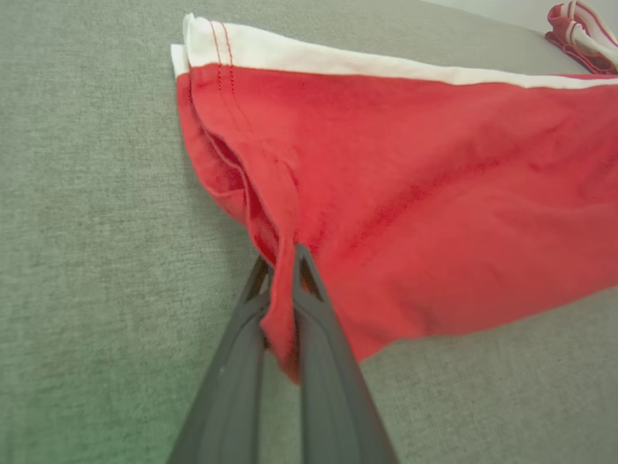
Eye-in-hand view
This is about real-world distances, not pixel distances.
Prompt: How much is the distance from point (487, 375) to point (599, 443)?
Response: 7.5 centimetres

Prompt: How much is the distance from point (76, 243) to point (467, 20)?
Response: 42.1 centimetres

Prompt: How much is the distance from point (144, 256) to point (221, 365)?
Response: 6.1 centimetres

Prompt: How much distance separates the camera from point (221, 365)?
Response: 6.3 centimetres

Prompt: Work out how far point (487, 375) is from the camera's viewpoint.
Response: 13.7 centimetres

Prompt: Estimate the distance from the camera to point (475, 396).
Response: 13.1 centimetres

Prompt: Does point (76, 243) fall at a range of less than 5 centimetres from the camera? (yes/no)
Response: no

